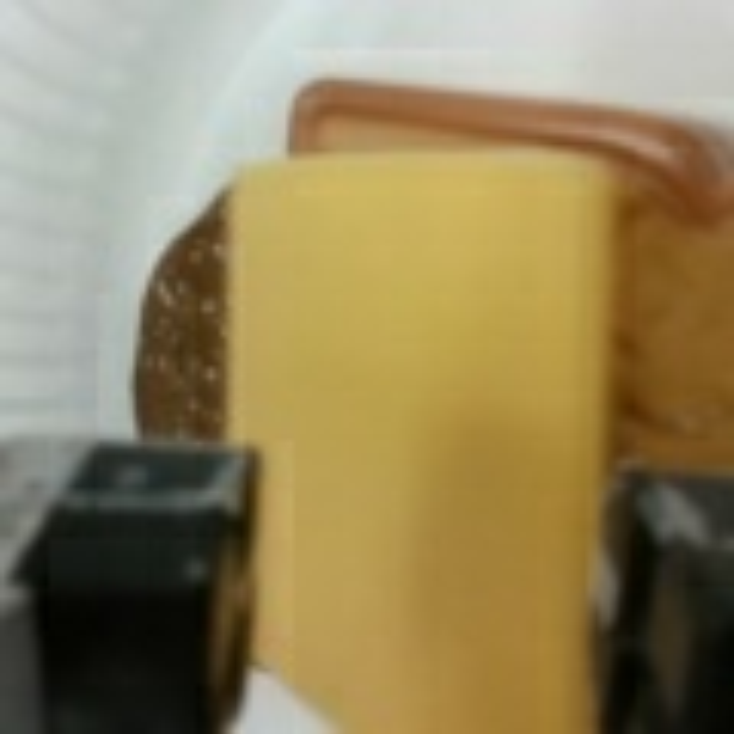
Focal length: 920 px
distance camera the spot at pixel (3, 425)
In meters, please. ~0.17 meters
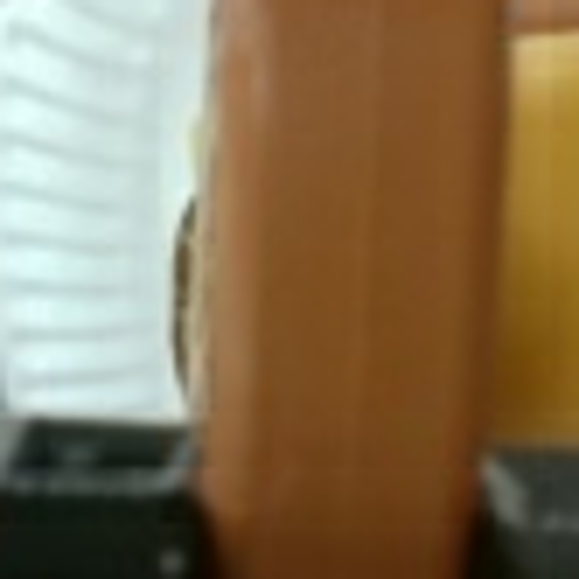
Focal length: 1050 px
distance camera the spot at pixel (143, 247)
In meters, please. ~0.18 meters
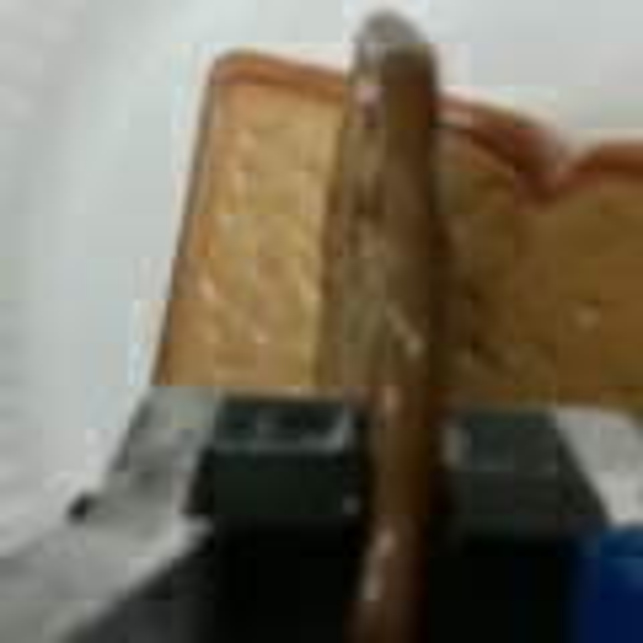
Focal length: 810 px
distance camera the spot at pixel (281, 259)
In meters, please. ~0.12 meters
